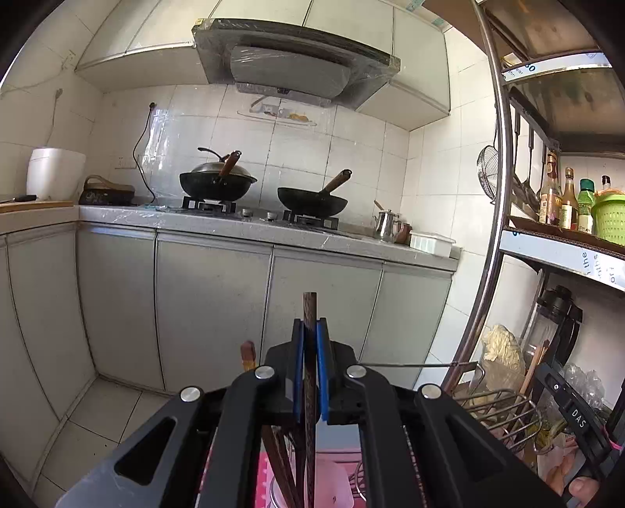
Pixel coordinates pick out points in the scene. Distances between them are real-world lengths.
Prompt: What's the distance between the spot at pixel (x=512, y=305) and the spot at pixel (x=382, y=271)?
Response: 51.9 centimeters.

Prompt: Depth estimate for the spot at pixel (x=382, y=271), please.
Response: 85.5 centimeters.

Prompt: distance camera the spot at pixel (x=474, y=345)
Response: 40.8 centimeters.

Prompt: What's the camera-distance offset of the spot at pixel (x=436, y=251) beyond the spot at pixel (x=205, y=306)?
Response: 11.6 centimeters.

